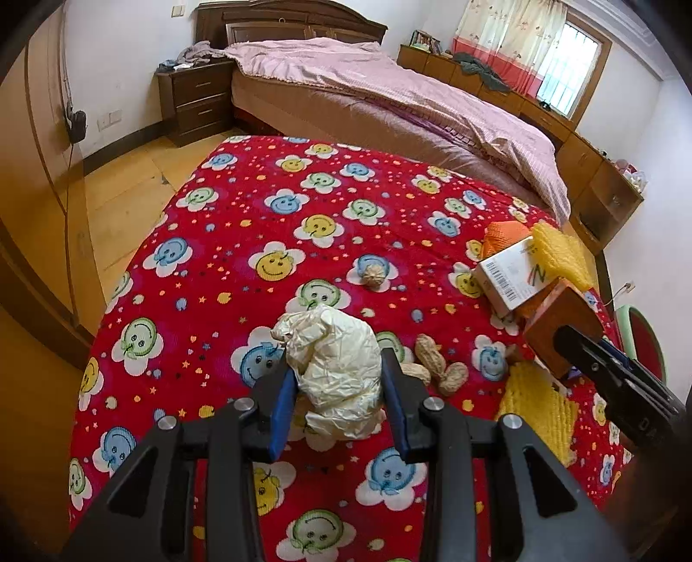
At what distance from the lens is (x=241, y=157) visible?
26.8 cm

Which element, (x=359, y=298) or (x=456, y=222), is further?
(x=456, y=222)

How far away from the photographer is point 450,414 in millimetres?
68

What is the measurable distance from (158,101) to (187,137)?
0.419 meters

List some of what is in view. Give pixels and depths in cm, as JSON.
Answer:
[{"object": "crumpled paper wad", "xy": [333, 368], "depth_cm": 9.5}, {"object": "red smiley-print cover", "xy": [260, 208], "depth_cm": 22.0}]

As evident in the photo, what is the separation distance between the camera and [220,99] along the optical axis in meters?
1.219

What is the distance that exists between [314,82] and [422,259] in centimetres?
117.6

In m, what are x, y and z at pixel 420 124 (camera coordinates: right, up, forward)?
(0.282, 0.585, 0.808)

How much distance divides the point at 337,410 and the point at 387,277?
126 millimetres

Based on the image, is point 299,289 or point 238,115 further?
point 238,115

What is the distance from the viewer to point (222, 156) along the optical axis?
0.265 meters

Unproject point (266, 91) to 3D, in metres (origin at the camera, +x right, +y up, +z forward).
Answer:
(-0.401, 1.021, 1.084)

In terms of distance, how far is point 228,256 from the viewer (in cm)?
18.2

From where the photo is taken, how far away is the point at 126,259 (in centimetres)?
75.7

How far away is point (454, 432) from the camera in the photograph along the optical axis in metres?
0.060

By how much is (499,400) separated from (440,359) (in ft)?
0.201

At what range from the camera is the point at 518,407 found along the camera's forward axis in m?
0.136

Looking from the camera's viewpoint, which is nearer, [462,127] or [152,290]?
[152,290]
